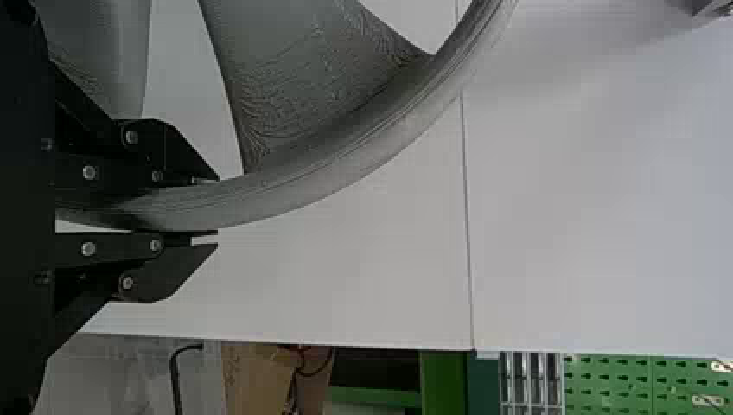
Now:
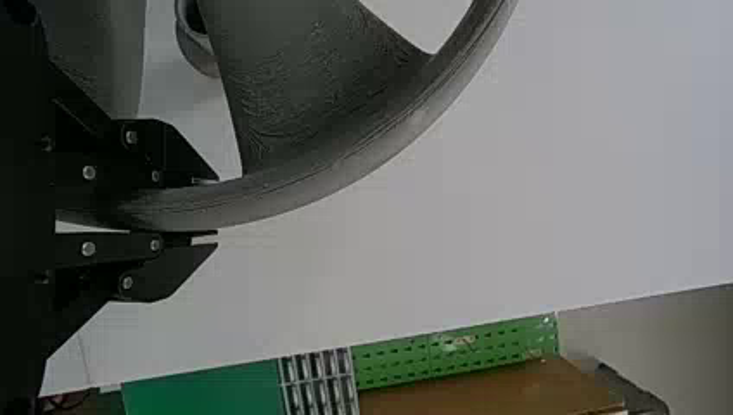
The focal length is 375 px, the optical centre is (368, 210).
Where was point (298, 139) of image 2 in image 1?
moved
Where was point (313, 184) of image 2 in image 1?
moved
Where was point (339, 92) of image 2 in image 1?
moved
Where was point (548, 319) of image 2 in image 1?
out of view
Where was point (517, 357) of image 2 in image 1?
out of view
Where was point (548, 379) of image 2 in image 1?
out of view
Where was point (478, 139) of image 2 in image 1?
out of view
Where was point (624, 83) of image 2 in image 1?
out of view
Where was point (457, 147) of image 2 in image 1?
out of view
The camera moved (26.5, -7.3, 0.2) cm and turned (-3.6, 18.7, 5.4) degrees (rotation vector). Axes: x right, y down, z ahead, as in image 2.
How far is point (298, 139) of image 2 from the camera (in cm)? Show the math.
In image 1: it moved, so can't triangulate
Depth: about 14.1 cm
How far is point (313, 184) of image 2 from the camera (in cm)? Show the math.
In image 1: it moved, so can't triangulate
Depth: about 12.1 cm
